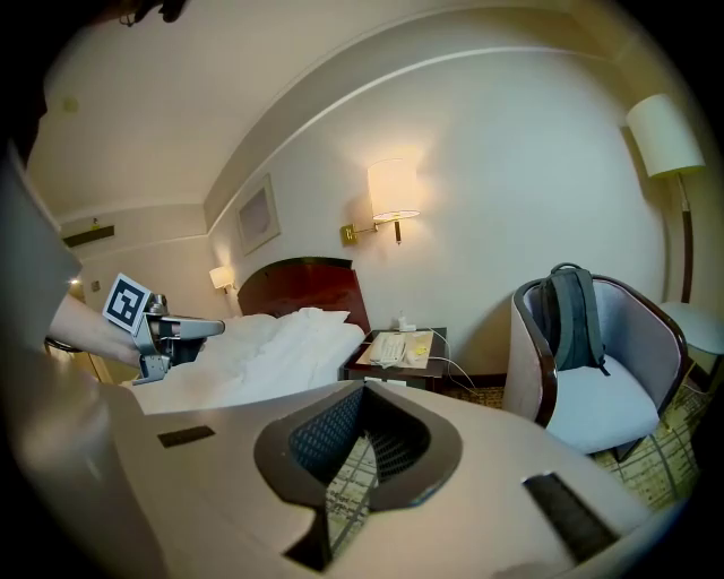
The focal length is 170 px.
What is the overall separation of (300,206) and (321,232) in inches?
12.15

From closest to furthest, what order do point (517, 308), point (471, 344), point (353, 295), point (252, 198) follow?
point (517, 308) → point (471, 344) → point (353, 295) → point (252, 198)

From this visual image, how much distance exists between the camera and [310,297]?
55.63 inches

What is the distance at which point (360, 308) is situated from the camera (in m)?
1.219

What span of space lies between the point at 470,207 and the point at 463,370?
3.338 feet

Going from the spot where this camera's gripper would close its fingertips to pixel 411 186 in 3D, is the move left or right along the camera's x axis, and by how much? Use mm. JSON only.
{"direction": "right", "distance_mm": 236}

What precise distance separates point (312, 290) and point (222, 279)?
1.726 meters

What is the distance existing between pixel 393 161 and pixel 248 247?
179.6cm

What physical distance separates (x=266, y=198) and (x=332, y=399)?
1862 millimetres

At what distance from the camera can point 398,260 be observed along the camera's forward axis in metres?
1.013

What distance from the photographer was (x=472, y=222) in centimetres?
76.9

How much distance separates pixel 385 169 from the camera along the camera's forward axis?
2.254 feet

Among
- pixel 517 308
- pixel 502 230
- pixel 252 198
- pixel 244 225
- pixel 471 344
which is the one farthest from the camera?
pixel 244 225

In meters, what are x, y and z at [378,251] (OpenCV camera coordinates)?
(0.101, -0.266, 1.055)

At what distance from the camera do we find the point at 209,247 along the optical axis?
236.6 cm

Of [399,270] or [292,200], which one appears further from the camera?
[292,200]

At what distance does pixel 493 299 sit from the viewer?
82.1 cm

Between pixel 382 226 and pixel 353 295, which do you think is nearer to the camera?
pixel 382 226

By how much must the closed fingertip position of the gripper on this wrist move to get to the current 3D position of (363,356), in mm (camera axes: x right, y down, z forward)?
(15, 293, 801)

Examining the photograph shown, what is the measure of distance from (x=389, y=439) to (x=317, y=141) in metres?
1.564

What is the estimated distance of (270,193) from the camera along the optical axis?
4.408ft

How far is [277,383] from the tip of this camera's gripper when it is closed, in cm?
70.0

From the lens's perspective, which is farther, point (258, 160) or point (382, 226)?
point (258, 160)

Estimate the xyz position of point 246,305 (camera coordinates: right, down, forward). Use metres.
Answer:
(-1.593, 0.166, 2.082)

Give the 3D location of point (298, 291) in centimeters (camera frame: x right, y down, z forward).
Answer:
(-57.2, -2.3, 146.9)

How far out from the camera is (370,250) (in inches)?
42.40

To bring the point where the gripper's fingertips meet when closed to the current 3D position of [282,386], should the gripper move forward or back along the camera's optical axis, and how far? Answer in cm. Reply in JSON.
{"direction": "forward", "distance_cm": 51.4}
